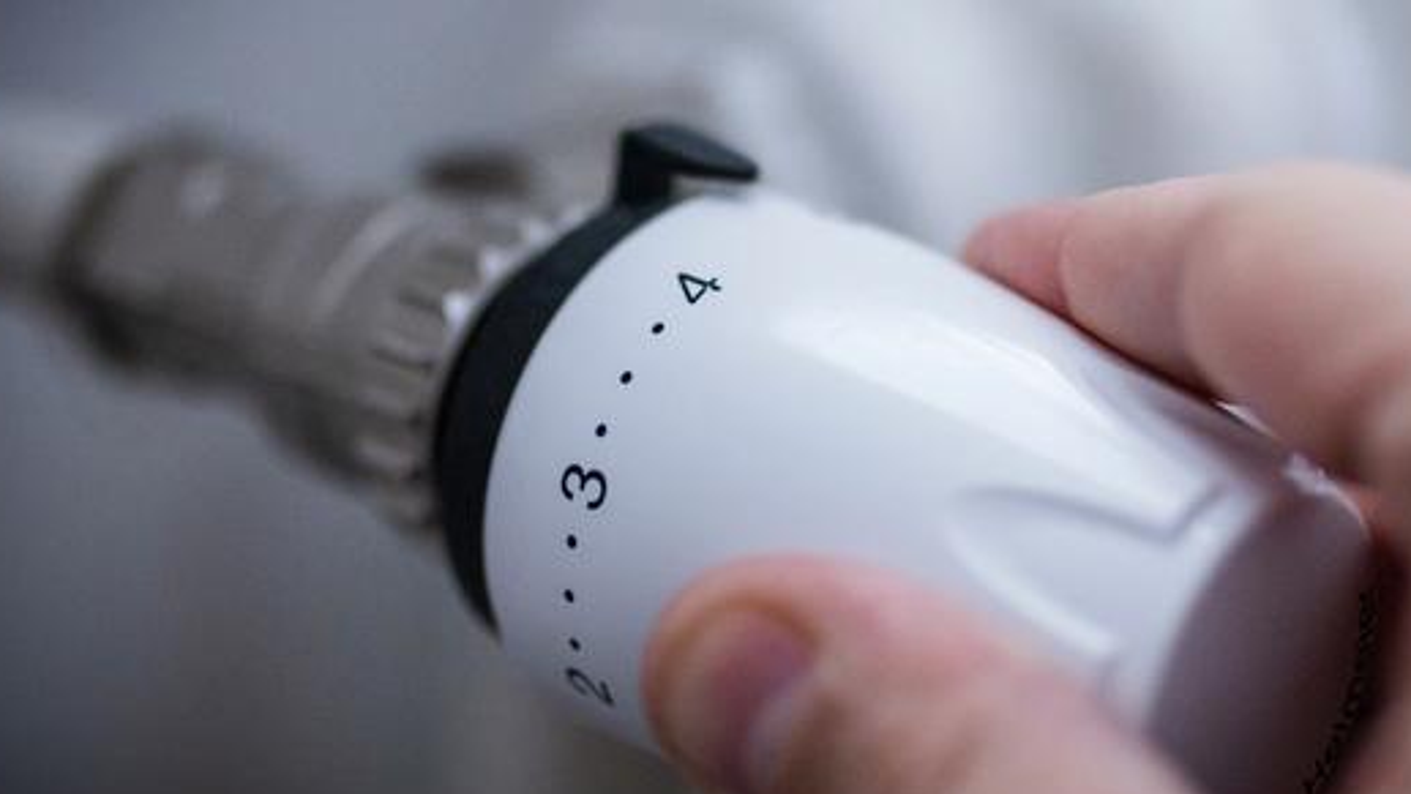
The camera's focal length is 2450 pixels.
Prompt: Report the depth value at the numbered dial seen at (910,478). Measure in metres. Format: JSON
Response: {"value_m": 0.188}

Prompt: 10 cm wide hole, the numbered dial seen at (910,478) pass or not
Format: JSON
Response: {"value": true}

